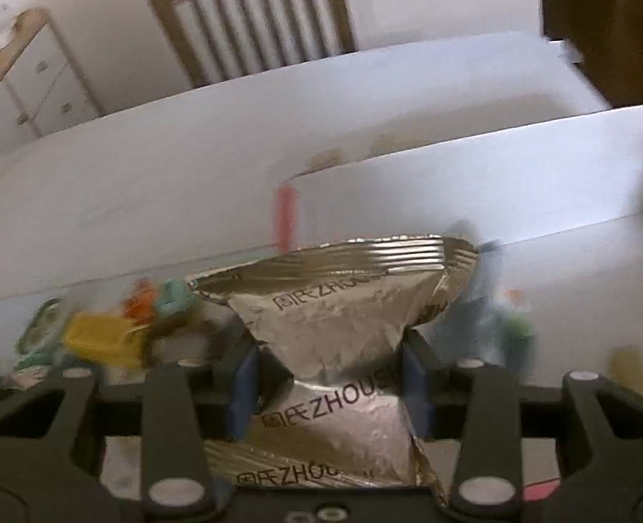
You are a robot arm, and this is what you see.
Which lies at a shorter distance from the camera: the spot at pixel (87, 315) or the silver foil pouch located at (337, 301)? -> silver foil pouch located at (337, 301)
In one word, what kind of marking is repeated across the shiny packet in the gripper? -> Lettering
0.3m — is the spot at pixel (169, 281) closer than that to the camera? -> Nope
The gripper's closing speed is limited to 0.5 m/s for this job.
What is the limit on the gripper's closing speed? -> 0.5 m/s
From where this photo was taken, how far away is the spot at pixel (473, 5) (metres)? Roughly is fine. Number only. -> 1.24
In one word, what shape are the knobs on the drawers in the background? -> Round
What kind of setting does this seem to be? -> Indoors, at a white table
